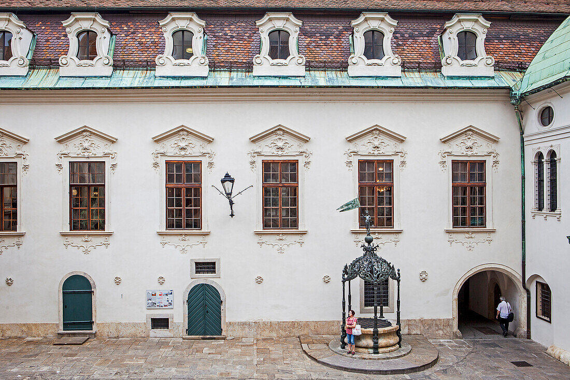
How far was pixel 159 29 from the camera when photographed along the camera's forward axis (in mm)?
15875

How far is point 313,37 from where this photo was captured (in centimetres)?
1594

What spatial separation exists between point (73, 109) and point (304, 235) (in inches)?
317

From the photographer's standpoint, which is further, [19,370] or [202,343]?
[202,343]

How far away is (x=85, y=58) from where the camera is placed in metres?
15.2

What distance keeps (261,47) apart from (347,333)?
888cm

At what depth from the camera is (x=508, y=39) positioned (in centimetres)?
1619

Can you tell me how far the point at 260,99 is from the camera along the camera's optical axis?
15.1 m

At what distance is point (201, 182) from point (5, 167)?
6.02m

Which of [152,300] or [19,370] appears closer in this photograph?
[19,370]

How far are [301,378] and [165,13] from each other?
11916mm

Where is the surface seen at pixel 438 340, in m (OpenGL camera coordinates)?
(4.68, -4.59, -14.89)

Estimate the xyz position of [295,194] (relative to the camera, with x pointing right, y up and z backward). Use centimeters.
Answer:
(31, -14, -1519)

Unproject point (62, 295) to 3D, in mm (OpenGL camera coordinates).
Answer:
(-6734, -3206, -14836)

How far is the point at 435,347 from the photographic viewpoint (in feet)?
46.3

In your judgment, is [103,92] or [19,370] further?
[103,92]

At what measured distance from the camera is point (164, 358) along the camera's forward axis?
13.2 meters

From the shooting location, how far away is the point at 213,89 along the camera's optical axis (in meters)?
14.8

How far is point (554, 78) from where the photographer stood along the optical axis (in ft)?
43.9

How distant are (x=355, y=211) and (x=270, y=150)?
3.22 metres

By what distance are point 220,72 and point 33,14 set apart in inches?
262
